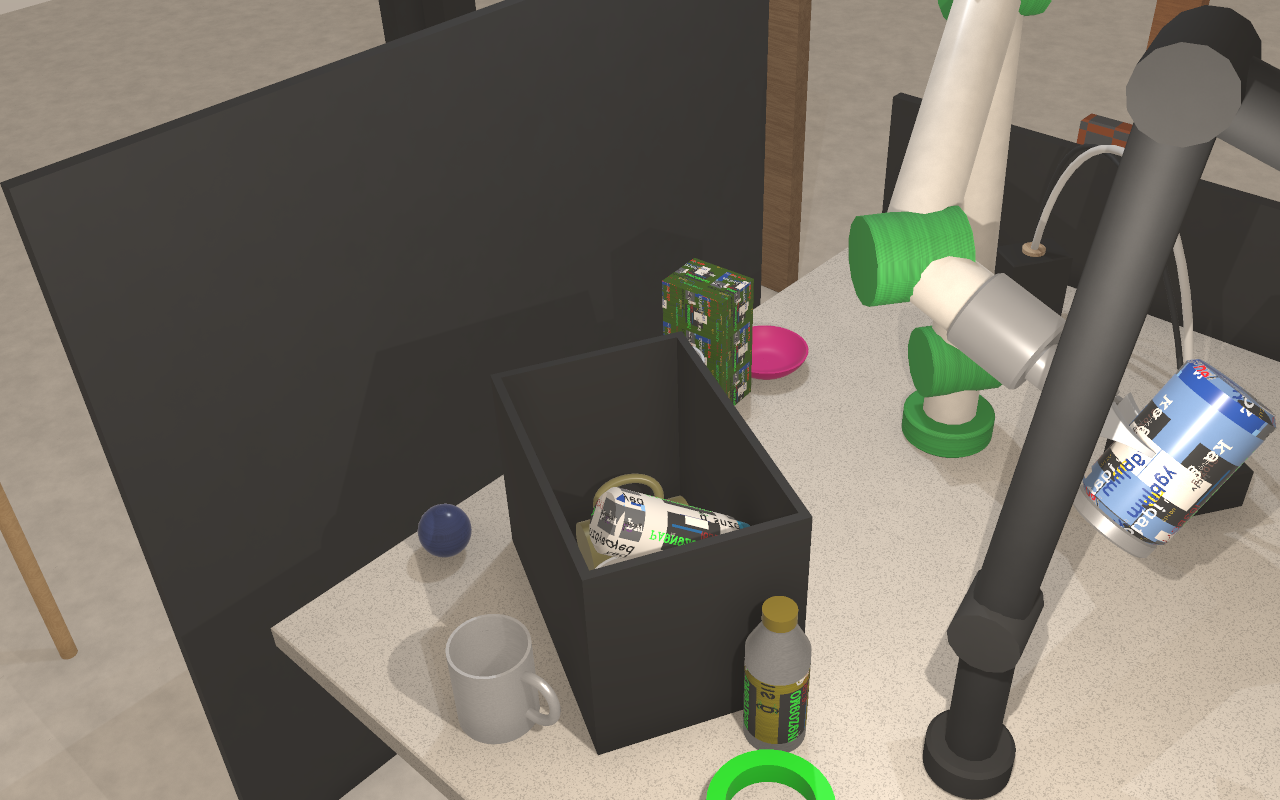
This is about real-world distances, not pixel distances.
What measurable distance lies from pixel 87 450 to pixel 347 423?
1.267m

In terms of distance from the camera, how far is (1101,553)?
4.156 feet

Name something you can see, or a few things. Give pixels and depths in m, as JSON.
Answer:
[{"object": "ball", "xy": [444, 530], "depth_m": 1.261}, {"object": "jar", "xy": [1183, 464], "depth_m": 0.932}]

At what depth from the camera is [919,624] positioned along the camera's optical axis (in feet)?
3.927

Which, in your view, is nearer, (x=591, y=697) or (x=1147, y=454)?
(x=1147, y=454)

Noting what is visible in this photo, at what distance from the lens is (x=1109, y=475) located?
965mm

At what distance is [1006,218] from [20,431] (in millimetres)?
2068

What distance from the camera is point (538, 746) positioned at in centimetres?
109.6

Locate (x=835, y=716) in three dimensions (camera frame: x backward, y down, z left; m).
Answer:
(-1.111, 0.290, -0.179)

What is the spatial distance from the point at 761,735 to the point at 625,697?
0.126m

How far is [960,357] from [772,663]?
0.480m

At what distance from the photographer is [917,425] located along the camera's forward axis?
4.580ft

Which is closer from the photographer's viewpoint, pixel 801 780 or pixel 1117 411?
pixel 1117 411

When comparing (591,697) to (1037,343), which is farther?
(591,697)

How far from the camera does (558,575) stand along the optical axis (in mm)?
1063

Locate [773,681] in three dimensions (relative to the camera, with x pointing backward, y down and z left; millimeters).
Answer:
(-1022, 237, -112)

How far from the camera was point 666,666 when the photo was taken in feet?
3.441

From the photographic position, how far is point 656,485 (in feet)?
4.175
